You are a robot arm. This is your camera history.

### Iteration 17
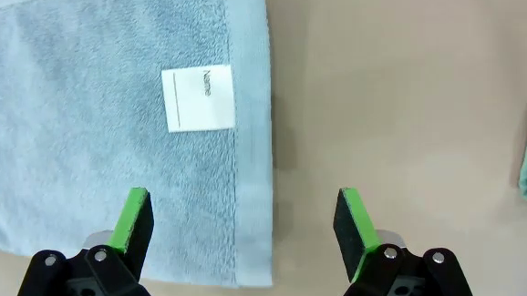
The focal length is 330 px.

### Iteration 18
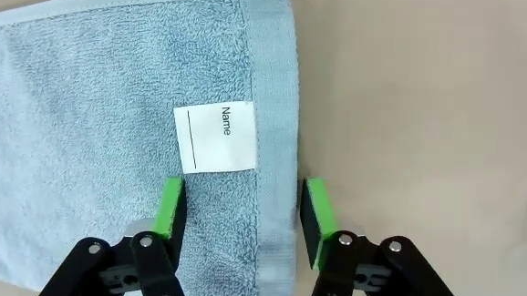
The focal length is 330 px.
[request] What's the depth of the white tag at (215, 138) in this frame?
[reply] around 14.0 centimetres
